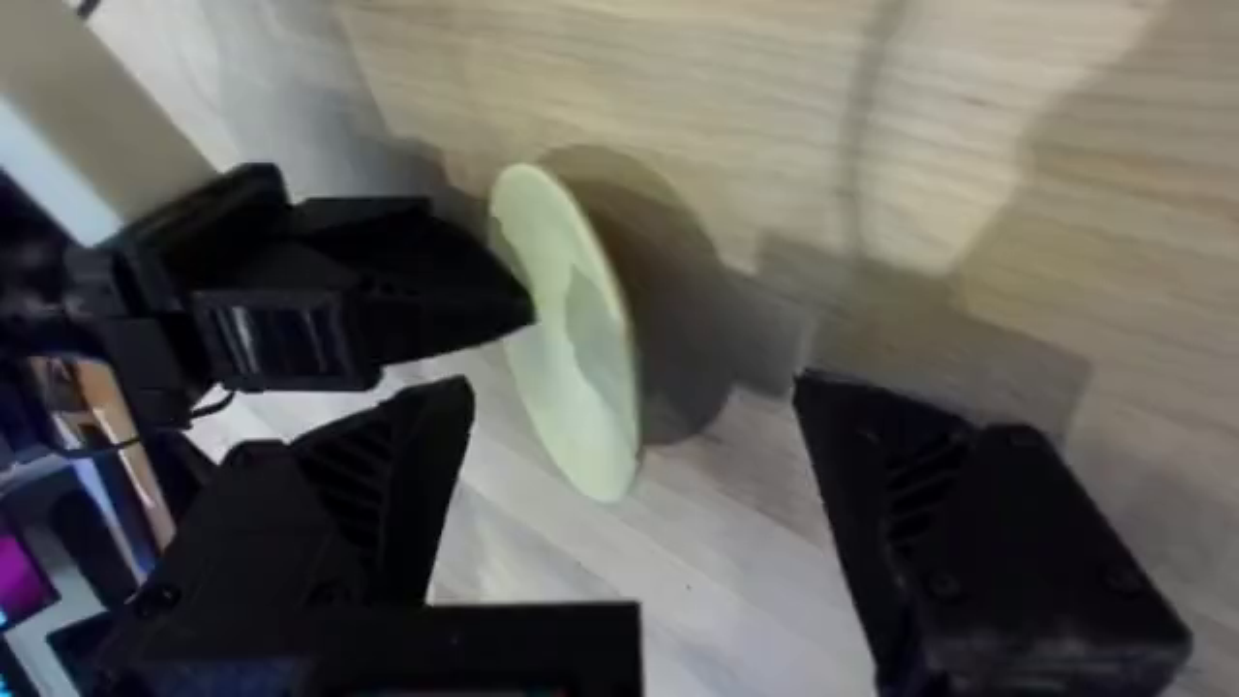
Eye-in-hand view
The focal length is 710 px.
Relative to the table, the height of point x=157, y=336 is 11.4cm.
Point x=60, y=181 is 11.3cm above the table.
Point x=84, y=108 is 9.6cm above the table.
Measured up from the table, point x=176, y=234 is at 9.7cm.
